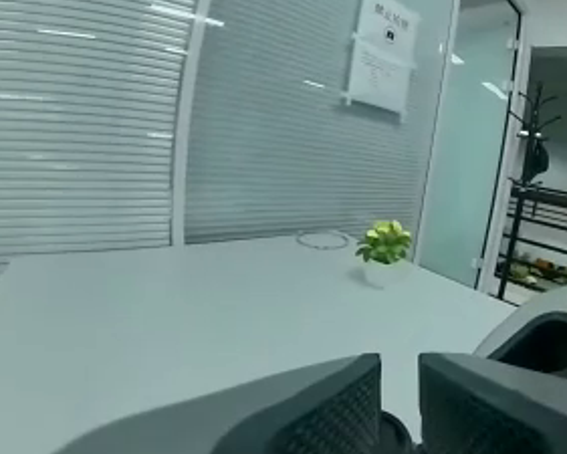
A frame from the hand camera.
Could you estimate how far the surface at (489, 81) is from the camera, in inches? ~57.1 in.
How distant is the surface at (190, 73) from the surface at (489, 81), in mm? ~1696 mm.
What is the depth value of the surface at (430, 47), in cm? ~111.8 cm.
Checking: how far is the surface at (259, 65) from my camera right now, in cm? ~86.9 cm.
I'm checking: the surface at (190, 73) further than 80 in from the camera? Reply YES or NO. NO.
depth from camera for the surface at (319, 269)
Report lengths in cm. ~77.8 cm.
